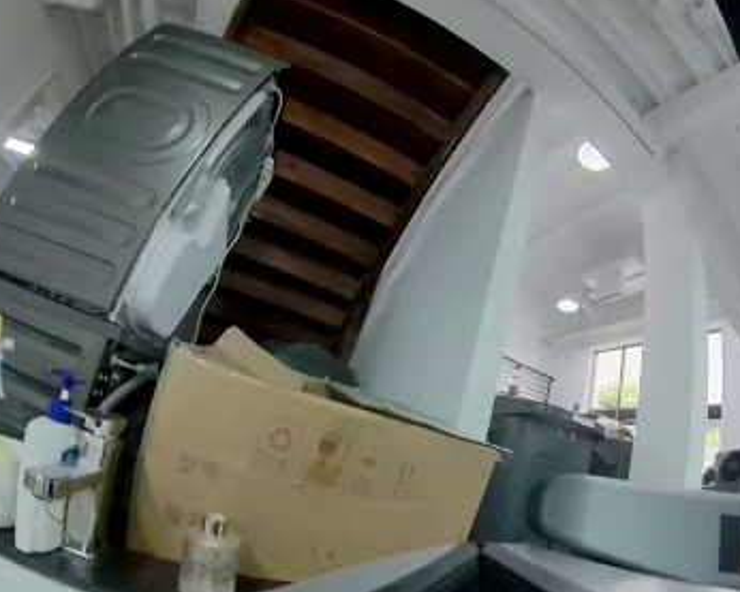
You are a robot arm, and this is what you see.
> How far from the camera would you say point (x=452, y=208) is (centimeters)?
167.6 cm
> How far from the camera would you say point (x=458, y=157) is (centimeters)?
204.2 cm
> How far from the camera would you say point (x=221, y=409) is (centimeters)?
40.8 cm
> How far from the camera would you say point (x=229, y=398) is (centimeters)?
41.2 cm
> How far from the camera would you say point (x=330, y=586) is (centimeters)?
6.6 cm
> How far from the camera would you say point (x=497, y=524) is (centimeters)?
78.5 cm
